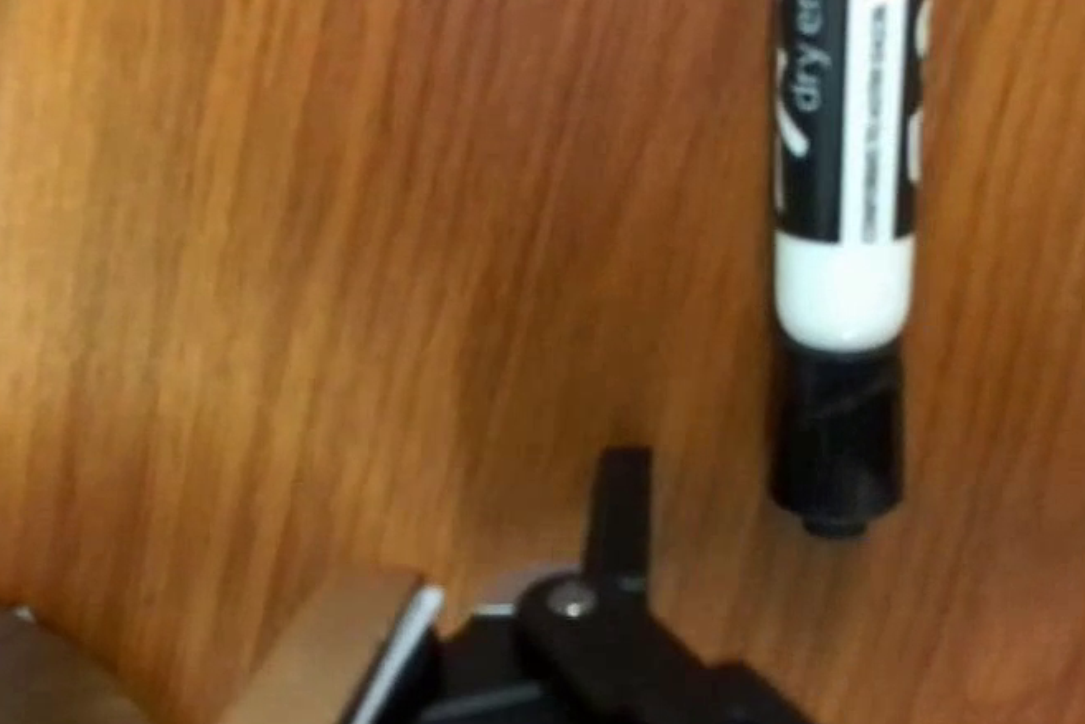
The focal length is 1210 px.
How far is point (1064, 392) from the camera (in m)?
0.184
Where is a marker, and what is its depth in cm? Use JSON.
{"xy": [854, 450], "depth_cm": 16.6}
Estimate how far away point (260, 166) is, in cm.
14.6
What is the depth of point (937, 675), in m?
0.199
